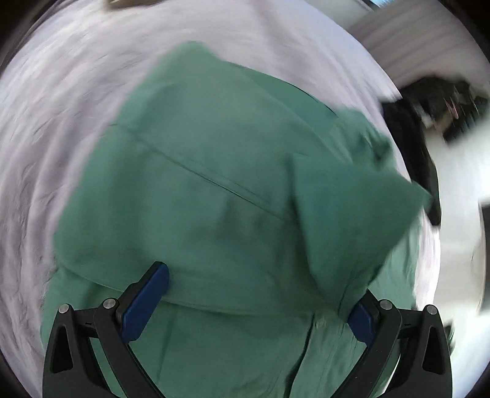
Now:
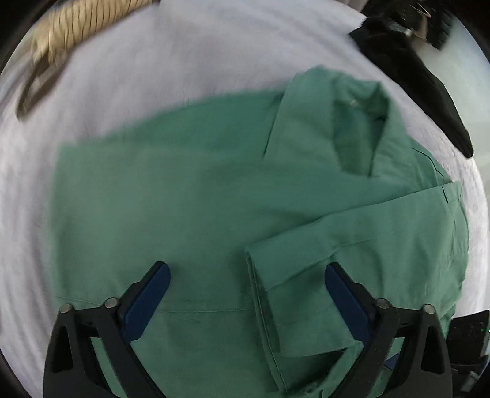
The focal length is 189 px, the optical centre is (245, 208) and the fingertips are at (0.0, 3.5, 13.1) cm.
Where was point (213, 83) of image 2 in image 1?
[298, 82]
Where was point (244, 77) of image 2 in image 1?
[317, 90]
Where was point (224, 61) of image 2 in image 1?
[308, 74]
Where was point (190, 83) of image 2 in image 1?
[283, 73]
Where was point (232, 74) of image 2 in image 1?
[310, 85]
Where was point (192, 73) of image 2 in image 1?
[288, 68]
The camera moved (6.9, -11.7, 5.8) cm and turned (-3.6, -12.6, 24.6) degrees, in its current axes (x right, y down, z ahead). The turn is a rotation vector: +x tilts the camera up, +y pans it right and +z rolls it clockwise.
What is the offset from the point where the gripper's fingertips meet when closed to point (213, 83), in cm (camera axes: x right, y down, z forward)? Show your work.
Match in image 1: (298, 82)
Lens distortion: large, but it has little effect on this depth
Without the rotation = (298, 82) rotated by (3.6, 12.6, -24.6) degrees = (280, 35)
Disparity in x = 280 - 213 = 67 px
Pixels from centre = 280 - 245 = 35 px
Depth = (focal length · move right - pixels from centre · move ahead) / disparity = (189 · 6.9 - 35 · 5.8) / 67 = (1304.1 - 203) / 67 = 1101.1 / 67 = 16.4 cm
Right of the camera ≈ -3.3 cm
Down from the camera ≈ -13.2 cm
Offset = (right, down, depth) - fingertips = (-3.3, -13.2, 16.4) - (0.0, 3.5, 13.1) = (-3.3, -16.7, 3.3) cm
Between the fingers? no
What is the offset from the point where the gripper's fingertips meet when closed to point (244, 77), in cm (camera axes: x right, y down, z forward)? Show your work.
Match in image 1: (317, 90)
Lens distortion: too large to triangulate
Estimated depth ≈ 16.2 cm
Right of the camera ≈ -0.1 cm
Down from the camera ≈ -13.6 cm
Offset = (right, down, depth) - fingertips = (-0.1, -13.6, 16.2) - (0.0, 3.5, 13.1) = (-0.1, -17.1, 3.1) cm
Between the fingers? no
